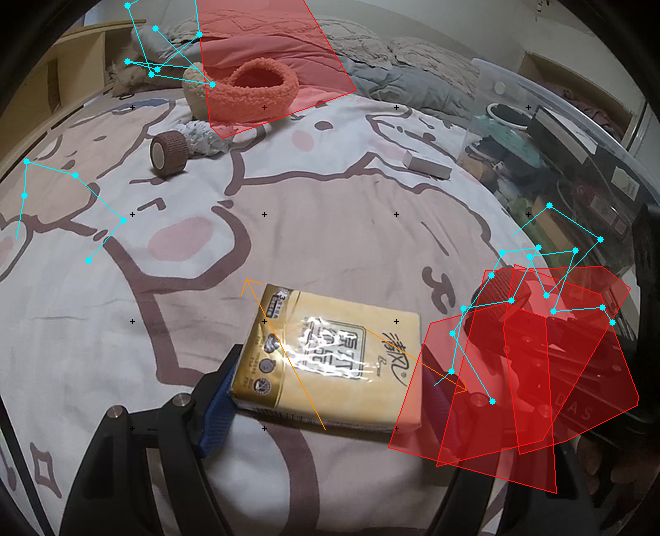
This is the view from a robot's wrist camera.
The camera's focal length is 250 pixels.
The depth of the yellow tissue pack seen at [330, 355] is nine centimetres.
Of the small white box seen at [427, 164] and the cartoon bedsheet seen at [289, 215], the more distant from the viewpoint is the small white box.
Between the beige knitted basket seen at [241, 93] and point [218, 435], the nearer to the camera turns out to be point [218, 435].
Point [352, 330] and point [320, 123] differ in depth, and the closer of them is point [352, 330].
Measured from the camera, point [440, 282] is sixteen centimetres away.
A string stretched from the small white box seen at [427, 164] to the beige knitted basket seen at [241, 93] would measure twenty-three centimetres.
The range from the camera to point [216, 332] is eleven centimetres.
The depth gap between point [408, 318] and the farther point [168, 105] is seventeen centimetres.
